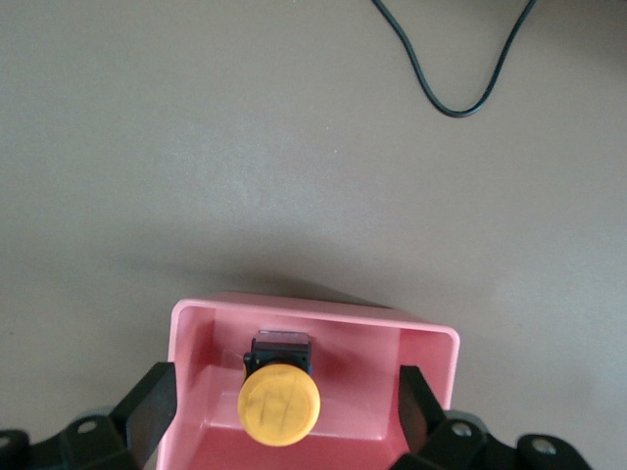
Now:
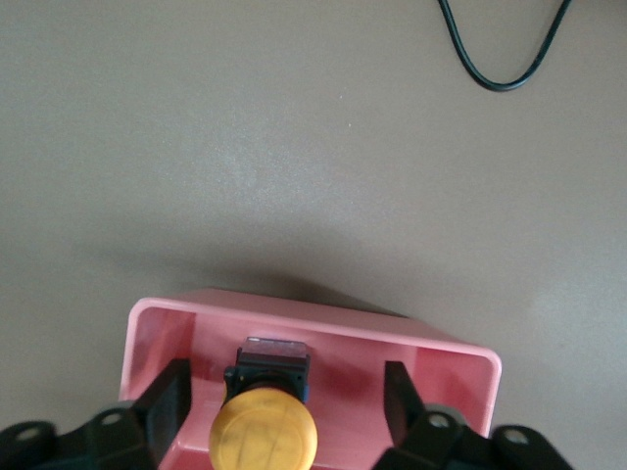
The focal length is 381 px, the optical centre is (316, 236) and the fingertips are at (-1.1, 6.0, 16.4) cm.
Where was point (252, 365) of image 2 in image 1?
[265, 350]
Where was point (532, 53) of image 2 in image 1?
[483, 85]
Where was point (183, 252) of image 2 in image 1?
[202, 262]
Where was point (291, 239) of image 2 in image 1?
[291, 247]
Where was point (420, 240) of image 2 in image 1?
[398, 243]
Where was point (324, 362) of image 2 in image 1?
[323, 348]
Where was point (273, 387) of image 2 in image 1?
[285, 363]
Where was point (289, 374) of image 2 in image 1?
[295, 356]
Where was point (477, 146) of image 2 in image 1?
[442, 163]
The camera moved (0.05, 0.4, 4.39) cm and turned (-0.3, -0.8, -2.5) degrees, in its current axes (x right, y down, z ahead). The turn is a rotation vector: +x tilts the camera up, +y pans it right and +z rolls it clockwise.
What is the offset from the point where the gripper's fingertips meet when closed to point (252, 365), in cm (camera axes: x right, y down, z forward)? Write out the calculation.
Same point in image 1: (265, 350)
Lens distortion: small
Without the rotation = (265, 350) rotated by (0.3, 0.8, 2.5) degrees = (266, 345)
Disparity in y = 345 − 365 = -20 px
Pixels from centre = 345 − 236 = 109 px
Depth = (focal length × move down − pixels from centre × move ahead) ÷ disparity = (381 × 0.4 − 109 × 4.39) ÷ (-20) = (152.4 − 478.51) ÷ (-20) = -326.11 ÷ (-20) = 16.3 cm
Right of the camera = (x − centre x) × depth ÷ focal length = (252 − 316) × 16.3 ÷ 381 = -2.7 cm
Down from the camera = (y − centre y) × depth ÷ focal length = (365 − 236) × 16.3 ÷ 381 = 5.5 cm
Offset = (right, down, depth) − fingertips = (-2.7, 5.5, 16.3) − (-1.1, 6.0, 16.4) = (-1.6, -0.5, -0.1) cm
Would closing now pinch that exact spot? yes
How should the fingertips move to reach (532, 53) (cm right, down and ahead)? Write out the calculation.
Same point in image 1: (483, 85)
Lens distortion: small
Without the rotation = (483, 85) rotated by (0.3, 0.8, 2.5) degrees = (496, 89)
Disparity in x = 496 − 532 = -36 px
Pixels from centre = 496 − 316 = 180 px
Depth = (focal length × move right − pixels from centre × move ahead) ÷ disparity = (381 × 0.05 − 180 × 4.39) ÷ (-36) = (19.05 − 790.2) ÷ (-36) = -771.15 ÷ (-36) = 21.4 cm
Right of the camera ≈ 12.3 cm
Down from the camera ≈ -10.5 cm
Offset = (right, down, depth) − fingertips = (12.3, -10.5, 21.4) − (-1.1, 6.0, 16.4) = (13.4, -16.5, 5.0) cm
Would closing now pinch that exact spot? no
